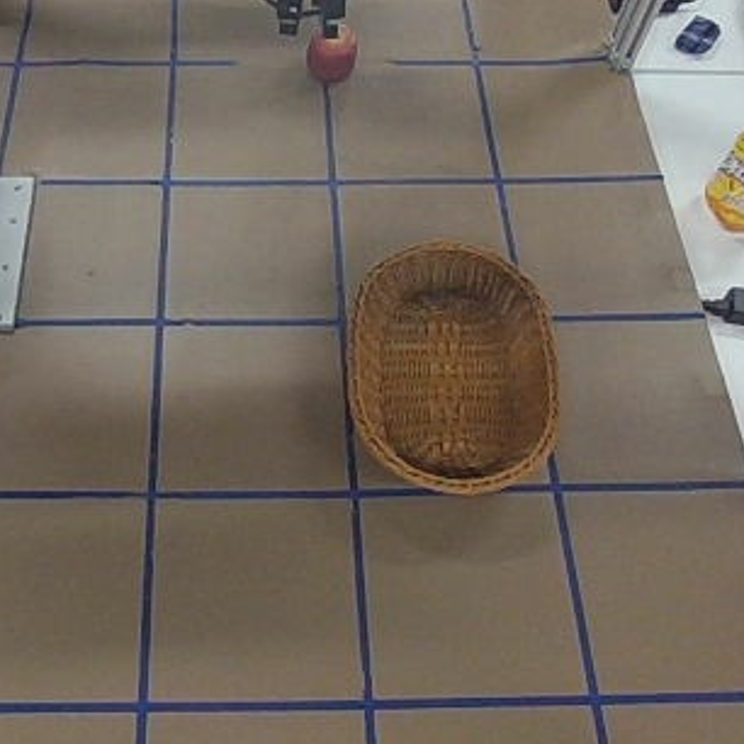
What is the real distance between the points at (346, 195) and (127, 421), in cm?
46.1
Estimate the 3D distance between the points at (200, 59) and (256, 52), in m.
0.09
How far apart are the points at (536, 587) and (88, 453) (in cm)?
54.2
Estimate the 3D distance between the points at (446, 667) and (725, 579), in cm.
33.6
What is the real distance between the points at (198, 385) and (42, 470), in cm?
21.7
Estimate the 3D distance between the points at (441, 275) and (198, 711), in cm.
61.9
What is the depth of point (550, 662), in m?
0.96
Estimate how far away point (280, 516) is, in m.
1.05
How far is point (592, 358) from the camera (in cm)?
115.3
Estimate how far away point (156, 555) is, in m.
1.03
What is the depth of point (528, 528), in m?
1.04
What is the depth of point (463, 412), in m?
1.09
